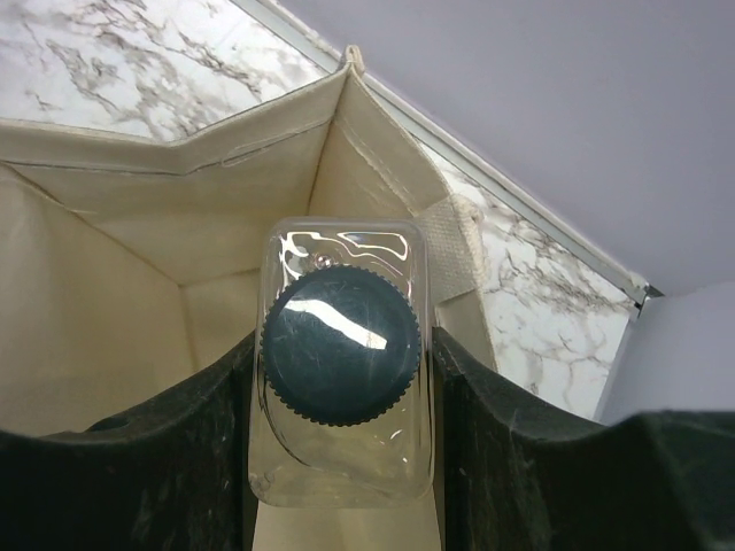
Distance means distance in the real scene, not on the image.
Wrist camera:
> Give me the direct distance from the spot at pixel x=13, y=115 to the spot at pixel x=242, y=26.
24.5 centimeters
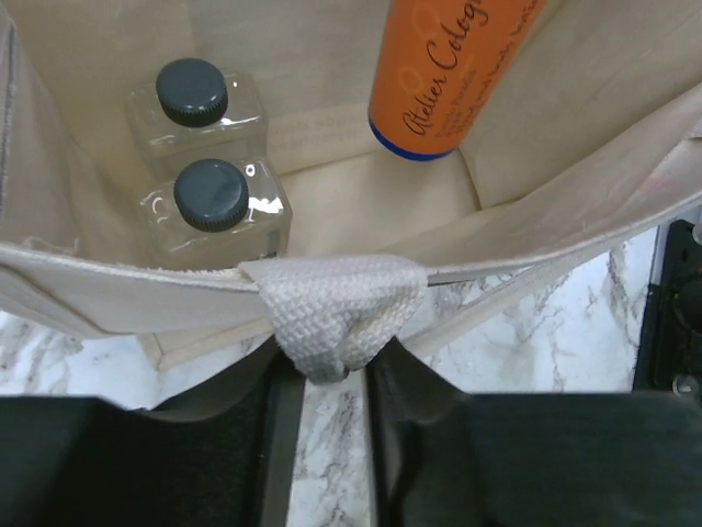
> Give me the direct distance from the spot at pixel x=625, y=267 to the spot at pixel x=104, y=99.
49.6 centimeters
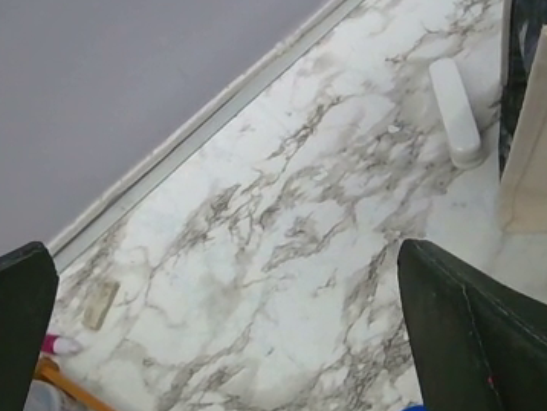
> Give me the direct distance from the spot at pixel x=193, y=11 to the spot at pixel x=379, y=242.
29.3 centimeters
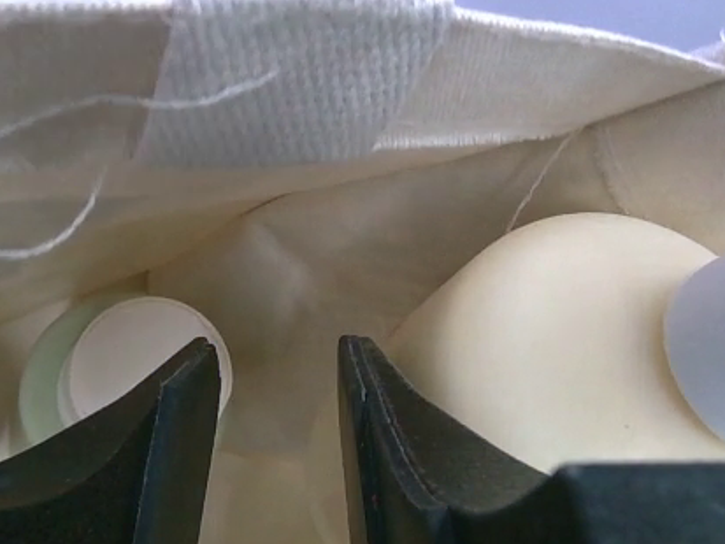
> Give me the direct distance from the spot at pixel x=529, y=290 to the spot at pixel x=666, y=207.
3.8 centimeters
